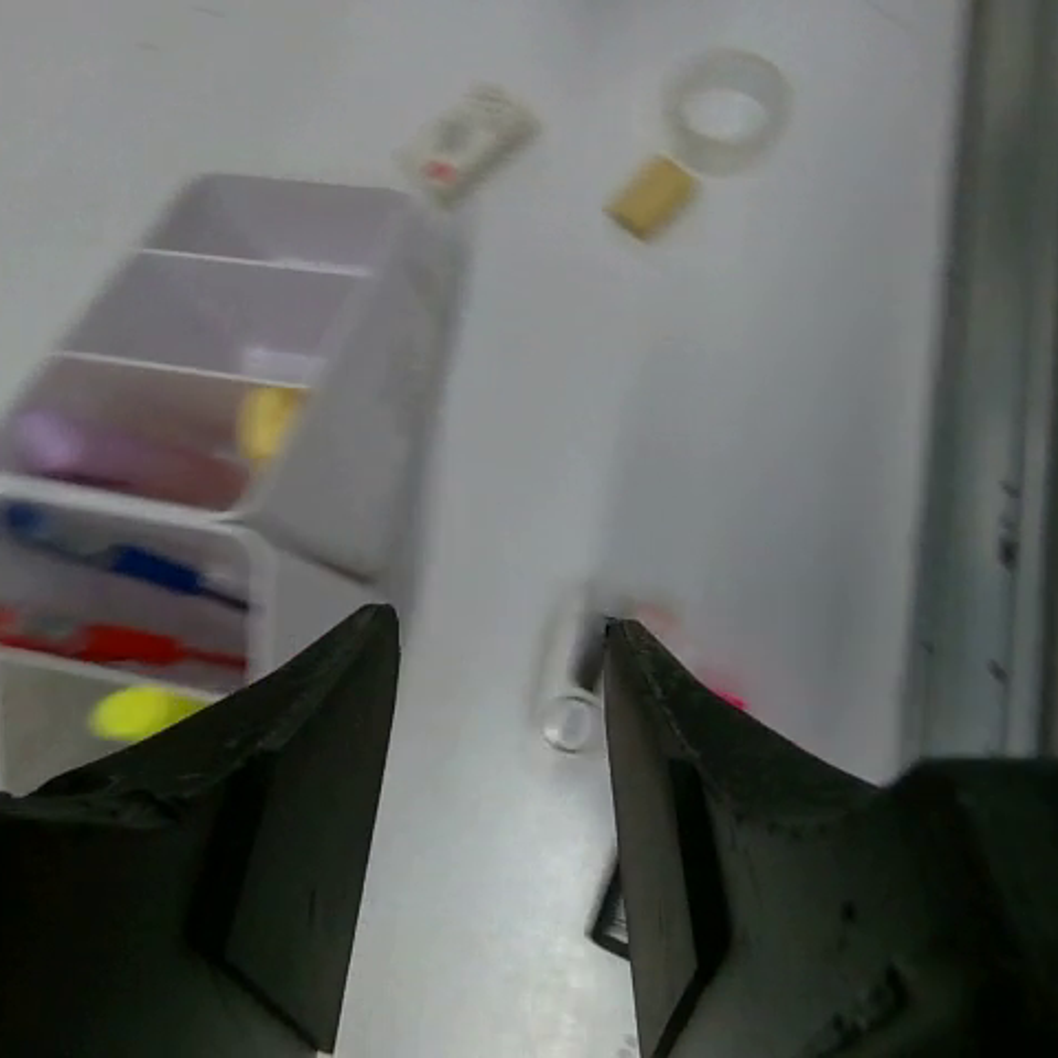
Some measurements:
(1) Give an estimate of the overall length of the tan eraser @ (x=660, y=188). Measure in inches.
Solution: about 1.4 inches
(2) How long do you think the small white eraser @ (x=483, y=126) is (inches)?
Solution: about 2.3 inches
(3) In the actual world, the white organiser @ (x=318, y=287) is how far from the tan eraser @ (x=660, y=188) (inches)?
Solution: about 6.3 inches
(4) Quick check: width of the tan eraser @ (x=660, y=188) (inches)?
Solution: about 1.0 inches
